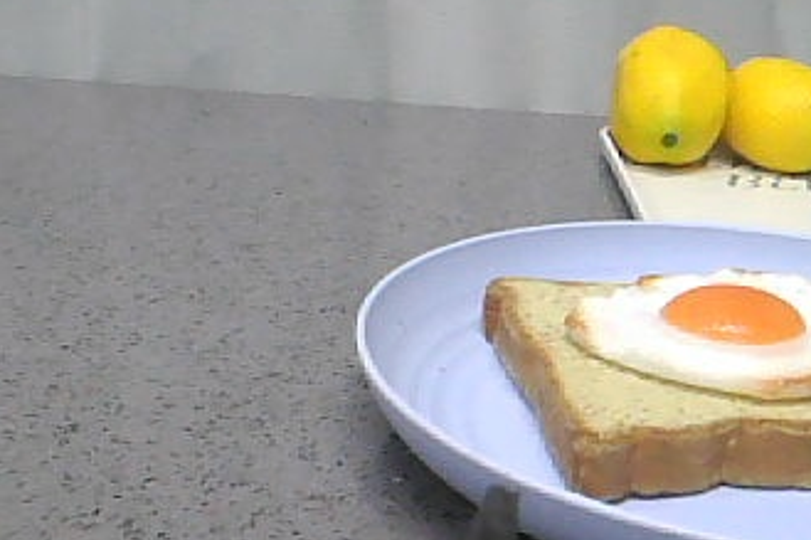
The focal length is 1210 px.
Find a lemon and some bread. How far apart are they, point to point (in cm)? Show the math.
Lemon: pixel (792, 117), depth ≈ 61.8 cm
Bread: pixel (627, 432), depth ≈ 30.0 cm
Offset in the image plane ≈ 19.5 cm
Depth offset = 61.8 − 30.0 = 31.8 cm
Distance = √(offset in the image plane² + depth offset²) = √(19.5² + 31.8²) = 37.3 cm
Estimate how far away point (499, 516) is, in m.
0.131
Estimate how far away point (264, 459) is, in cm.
32.7
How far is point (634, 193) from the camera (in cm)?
54.7
